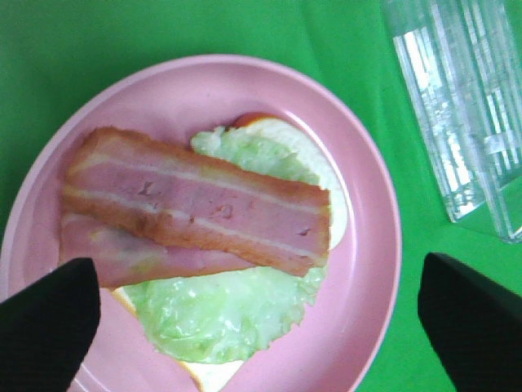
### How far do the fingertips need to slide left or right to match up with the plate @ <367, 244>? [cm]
6.9 cm to the right

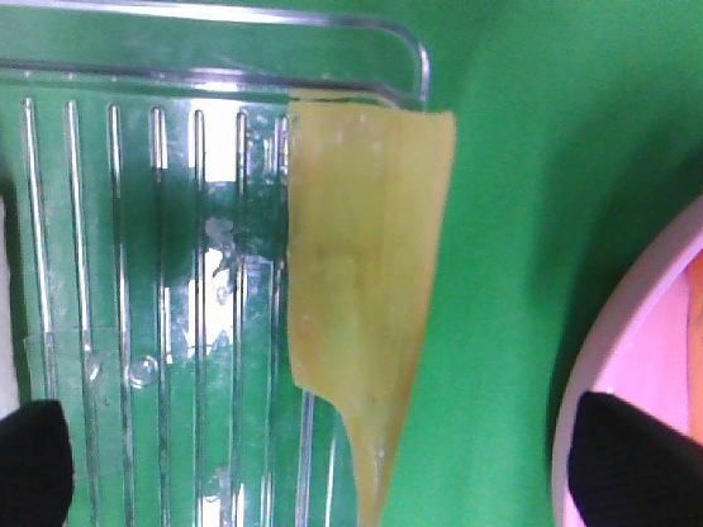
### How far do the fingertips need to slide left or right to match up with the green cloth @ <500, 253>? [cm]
5.3 cm to the right

